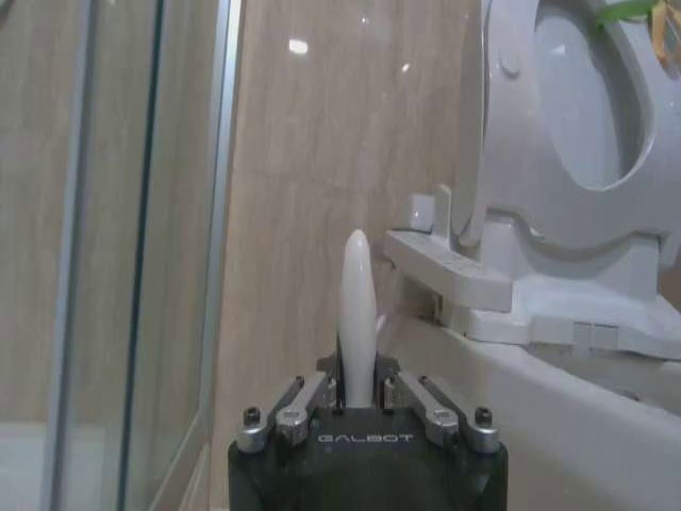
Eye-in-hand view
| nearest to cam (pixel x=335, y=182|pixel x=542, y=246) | pixel x=542, y=246 |
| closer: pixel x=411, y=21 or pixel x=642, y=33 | pixel x=642, y=33 |
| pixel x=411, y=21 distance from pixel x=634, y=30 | 45.7 centimetres |
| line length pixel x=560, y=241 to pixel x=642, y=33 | 31.5 centimetres |
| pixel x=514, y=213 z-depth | 53.4 centimetres |
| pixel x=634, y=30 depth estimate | 59.0 centimetres |
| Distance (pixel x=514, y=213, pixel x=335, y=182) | 41.0 centimetres |
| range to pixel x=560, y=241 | 55.2 centimetres |
